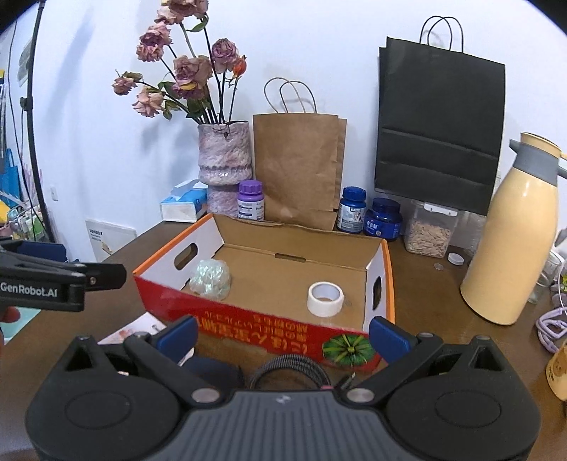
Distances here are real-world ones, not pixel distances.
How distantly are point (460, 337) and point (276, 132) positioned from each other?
53.9cm

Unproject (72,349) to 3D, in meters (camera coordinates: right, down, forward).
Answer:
(-0.071, 0.031, 0.063)

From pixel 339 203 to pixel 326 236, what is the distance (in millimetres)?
179

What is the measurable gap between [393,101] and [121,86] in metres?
0.63

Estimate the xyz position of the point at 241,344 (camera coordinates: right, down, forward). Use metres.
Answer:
(-0.054, 0.111, 0.314)

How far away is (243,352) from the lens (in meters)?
0.30

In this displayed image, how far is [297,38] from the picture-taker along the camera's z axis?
0.47 m

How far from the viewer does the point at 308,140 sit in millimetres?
524

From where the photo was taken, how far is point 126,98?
67.4 cm

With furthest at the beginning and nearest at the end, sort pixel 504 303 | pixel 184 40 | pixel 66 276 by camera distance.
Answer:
pixel 184 40 → pixel 504 303 → pixel 66 276

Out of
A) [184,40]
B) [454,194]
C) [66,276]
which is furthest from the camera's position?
[184,40]

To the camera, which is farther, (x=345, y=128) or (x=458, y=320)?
(x=345, y=128)

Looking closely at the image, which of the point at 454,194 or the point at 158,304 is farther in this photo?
the point at 454,194

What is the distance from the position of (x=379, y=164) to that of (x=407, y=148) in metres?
0.07

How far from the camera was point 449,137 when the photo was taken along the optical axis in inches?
15.37

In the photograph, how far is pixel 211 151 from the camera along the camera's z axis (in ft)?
1.79

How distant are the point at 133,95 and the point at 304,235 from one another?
0.78m

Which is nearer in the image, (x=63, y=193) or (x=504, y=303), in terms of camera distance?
(x=504, y=303)

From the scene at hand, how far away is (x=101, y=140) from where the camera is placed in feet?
2.59

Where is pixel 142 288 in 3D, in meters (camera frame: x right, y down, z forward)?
(-0.190, 0.043, 0.316)

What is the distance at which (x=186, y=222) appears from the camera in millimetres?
628

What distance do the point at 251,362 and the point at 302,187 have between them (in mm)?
402

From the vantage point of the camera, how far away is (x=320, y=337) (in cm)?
26.4
